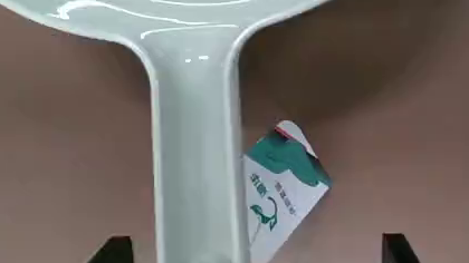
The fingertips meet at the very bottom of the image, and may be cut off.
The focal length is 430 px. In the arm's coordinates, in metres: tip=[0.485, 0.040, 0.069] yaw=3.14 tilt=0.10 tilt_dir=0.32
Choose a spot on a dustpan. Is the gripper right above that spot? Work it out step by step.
Dustpan: pixel (200, 109)
Spot straight below the gripper: (261, 251)
Gap right in the picture ~ -0.020 m
Gap up in the picture ~ 0.052 m
Picture right, in the arm's axes = (cos(yaw), sin(yaw)) = (cos(3.14), sin(3.14)) = (-1.000, 0.002)
Picture up, in the arm's axes = (-sin(yaw), cos(yaw)) = (-0.002, -1.000)
Move = gap right * picture right + gap up * picture up = -0.020 * (-1.000, 0.002) + 0.052 * (-0.002, -1.000) = (0.020, -0.052) m
New position = tip + move = (0.485, 0.040) + (0.020, -0.052) = (0.505, -0.012) m
Distance to move = sqrt(0.020**2 + (-0.052)**2) = 0.056 m
Lined up (within 0.02 m)? 0.056 >= 0.02, so no
